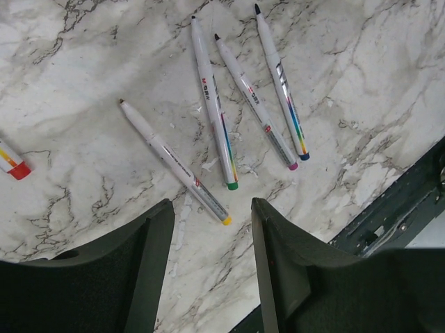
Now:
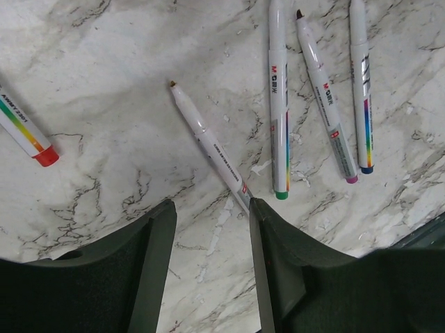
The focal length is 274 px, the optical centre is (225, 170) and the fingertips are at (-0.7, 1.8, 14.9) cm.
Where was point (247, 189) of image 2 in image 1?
[200, 183]
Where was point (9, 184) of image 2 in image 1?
out of view
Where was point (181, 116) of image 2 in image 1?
[132, 127]
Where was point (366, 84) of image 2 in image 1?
[284, 85]
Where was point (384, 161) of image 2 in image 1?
[320, 148]
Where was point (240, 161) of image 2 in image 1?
[191, 160]
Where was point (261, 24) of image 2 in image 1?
[188, 47]
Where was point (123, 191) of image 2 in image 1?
[91, 196]
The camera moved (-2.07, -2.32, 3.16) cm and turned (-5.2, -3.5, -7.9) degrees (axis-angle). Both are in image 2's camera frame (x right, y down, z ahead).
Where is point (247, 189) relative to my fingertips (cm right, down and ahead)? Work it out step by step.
Same point in image 1: (200, 183)
Lens distortion: small
Without the rotation = (200, 183) rotated by (5.2, 3.5, 7.9) degrees = (217, 156)
Disparity in y = 156 - 189 = -33 px
Pixels from centre = 156 - 170 = -14 px
Depth = (focal length × move down - pixels from centre × move ahead) / disparity = (274 × (-2.32) - (-14) × 3.16) / (-33) = (-635.68 - (-44.24)) / (-33) = -591.44 / (-33) = 17.9 cm
Right of the camera = (x - centre x) × depth / focal length = (247 - 225) × 17.9 / 274 = 1.4 cm
Down from the camera = (y - centre y) × depth / focal length = (189 - 170) × 17.9 / 274 = 1.2 cm
From the fingertips = (right, down, depth) - fingertips = (1.4, 1.2, 17.9) - (-0.7, 1.8, 14.9) = (2.1, -0.6, 3.0) cm
Between the fingers? no
